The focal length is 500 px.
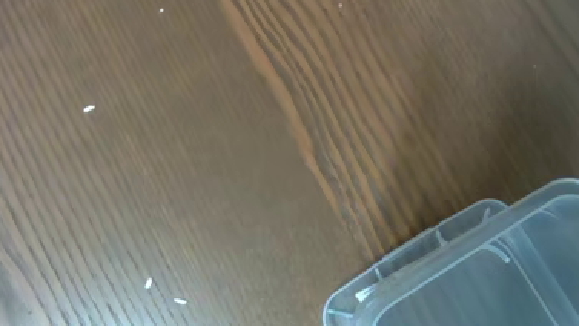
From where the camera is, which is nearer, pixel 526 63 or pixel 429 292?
pixel 429 292

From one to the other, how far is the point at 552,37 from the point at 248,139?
22.9cm

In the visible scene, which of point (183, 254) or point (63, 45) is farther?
point (63, 45)

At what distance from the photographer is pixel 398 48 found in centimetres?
34.2

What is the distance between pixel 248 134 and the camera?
1.062ft

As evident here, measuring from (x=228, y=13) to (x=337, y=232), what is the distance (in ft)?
0.527

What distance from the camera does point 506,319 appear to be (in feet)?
0.975

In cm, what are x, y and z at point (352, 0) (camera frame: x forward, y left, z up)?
(34.9, -4.4, 11.0)

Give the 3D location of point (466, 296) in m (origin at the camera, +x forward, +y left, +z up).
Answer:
(0.300, -0.112, -0.084)

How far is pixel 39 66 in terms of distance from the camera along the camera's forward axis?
1.082 feet

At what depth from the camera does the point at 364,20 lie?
1.134ft

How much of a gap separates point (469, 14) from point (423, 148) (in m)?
0.106

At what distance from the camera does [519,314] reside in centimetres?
29.8

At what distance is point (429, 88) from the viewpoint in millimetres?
336

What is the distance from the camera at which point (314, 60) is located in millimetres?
337

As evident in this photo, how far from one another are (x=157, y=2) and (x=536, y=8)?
26.4 centimetres

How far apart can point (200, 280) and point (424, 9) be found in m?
0.235

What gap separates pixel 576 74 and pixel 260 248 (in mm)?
254

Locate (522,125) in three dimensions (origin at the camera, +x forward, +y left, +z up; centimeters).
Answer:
(33.2, -16.1, 2.6)

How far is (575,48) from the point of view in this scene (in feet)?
1.140
